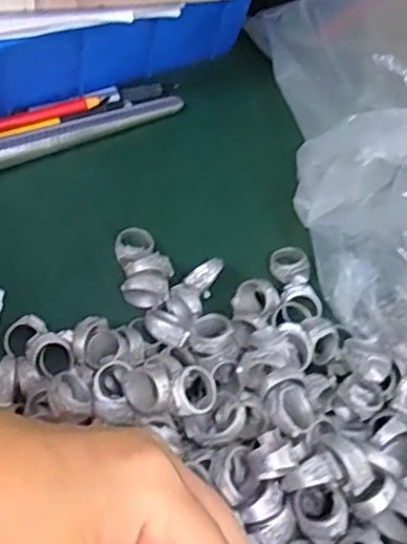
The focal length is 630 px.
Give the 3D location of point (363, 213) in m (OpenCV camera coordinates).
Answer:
(0.089, -0.035, 0.375)

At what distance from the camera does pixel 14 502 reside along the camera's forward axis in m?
0.204

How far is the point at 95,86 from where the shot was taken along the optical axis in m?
0.447

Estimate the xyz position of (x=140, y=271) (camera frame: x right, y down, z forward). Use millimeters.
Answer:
(-39, -1, 380)

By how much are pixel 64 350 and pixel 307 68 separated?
244mm

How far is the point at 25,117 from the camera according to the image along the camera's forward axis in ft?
1.375

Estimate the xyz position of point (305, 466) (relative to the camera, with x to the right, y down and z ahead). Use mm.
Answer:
(45, 89, 318)

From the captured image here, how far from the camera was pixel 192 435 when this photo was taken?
0.329m

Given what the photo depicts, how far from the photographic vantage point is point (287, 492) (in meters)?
0.319

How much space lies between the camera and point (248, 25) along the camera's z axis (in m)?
0.466

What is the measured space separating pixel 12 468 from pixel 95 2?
26.8cm

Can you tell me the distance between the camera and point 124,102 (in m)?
0.446

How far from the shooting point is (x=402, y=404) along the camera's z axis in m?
0.364

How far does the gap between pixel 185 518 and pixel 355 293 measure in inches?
8.49

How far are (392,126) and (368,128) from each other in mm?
11

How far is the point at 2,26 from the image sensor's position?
349 mm
